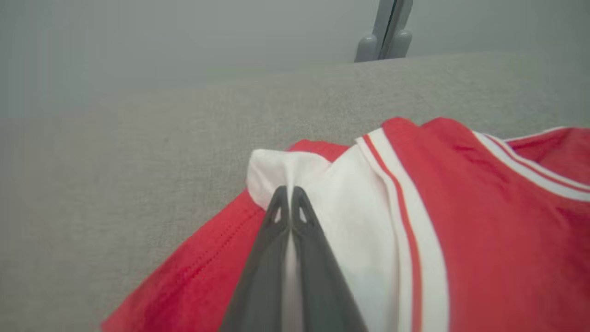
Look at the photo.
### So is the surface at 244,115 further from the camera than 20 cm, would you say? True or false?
False.

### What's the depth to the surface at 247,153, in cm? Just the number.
14

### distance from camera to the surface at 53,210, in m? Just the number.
0.13

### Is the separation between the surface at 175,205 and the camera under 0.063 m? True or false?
False.

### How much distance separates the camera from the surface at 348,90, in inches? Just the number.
7

